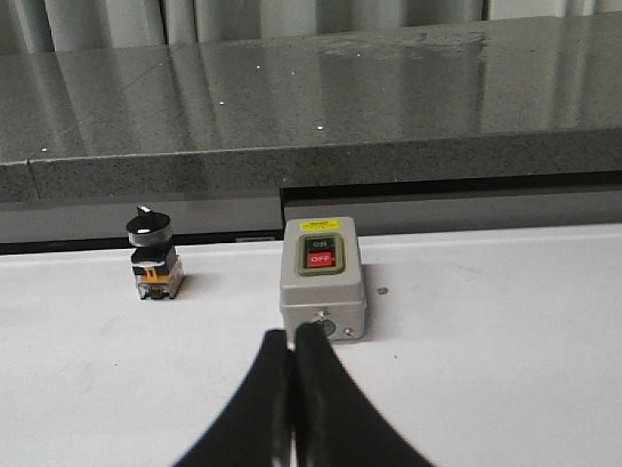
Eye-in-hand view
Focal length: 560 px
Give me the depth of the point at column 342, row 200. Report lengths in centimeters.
52.2 cm
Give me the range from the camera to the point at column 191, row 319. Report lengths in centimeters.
43.6 cm
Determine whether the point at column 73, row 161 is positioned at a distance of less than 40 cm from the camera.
No
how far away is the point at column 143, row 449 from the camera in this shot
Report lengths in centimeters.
32.8 cm
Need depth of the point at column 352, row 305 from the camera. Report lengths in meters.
0.382 m
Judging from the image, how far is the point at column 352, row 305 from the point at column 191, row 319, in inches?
5.3 in
